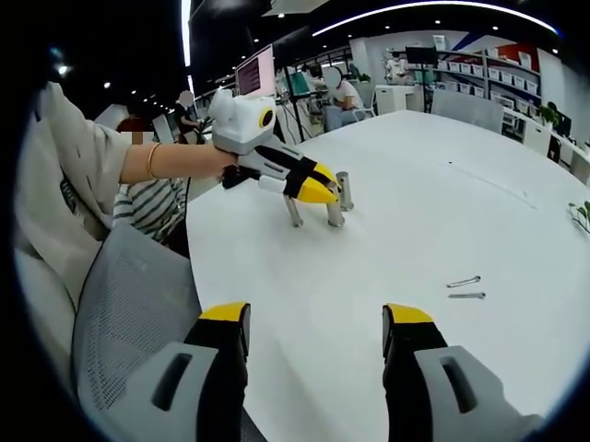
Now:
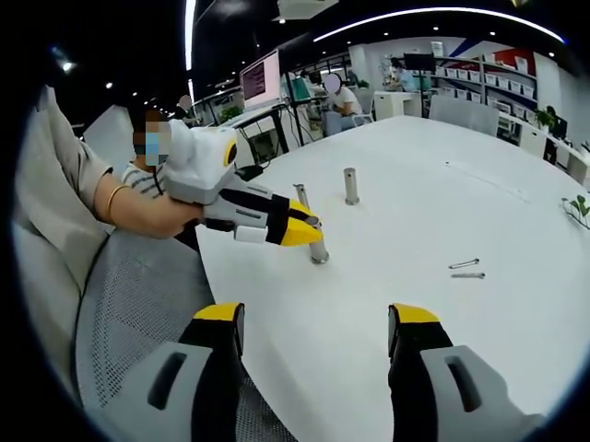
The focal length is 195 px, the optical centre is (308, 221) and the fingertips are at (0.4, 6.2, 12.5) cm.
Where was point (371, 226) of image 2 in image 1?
[364, 236]
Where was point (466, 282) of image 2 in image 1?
[465, 302]
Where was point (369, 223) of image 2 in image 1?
[364, 228]
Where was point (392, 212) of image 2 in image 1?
[388, 219]
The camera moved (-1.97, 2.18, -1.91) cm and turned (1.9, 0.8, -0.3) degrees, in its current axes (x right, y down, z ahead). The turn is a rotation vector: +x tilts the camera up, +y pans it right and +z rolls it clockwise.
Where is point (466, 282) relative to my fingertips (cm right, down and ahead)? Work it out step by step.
In image 1: (465, 302)
Lens distortion: too large to triangulate
Depth by eye ≈ 17.1 cm
Right of the camera ≈ 19.5 cm
Down from the camera ≈ 7.5 cm
From the fingertips = (right, down, depth) - fingertips = (19.5, 7.5, 17.1) - (0.4, 6.2, 12.5) = (19.1, 1.3, 4.6) cm
Between the fingers? no
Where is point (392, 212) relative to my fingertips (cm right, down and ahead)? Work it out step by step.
In image 1: (388, 219)
Lens distortion: small
Without the rotation = (388, 219) rotated by (-1.9, -0.8, 0.3) degrees = (385, 226)
Disparity in y = 226 - 212 = 14 px
Pixels from centre = 226 - 221 = 5 px
Depth = (focal length × move down - pixels from centre × move ahead) / disparity = (195 × 2.18 - 5 × (-1.91)) / 14 = (425.1 - (-9.55)) / 14 = 434.65 / 14 = 31.0 cm
Right of the camera ≈ 14.3 cm
Down from the camera ≈ -1.6 cm
From the fingertips = (right, down, depth) - fingertips = (14.3, -1.6, 31.0) - (0.4, 6.2, 12.5) = (13.9, -7.8, 18.5) cm
Between the fingers? no
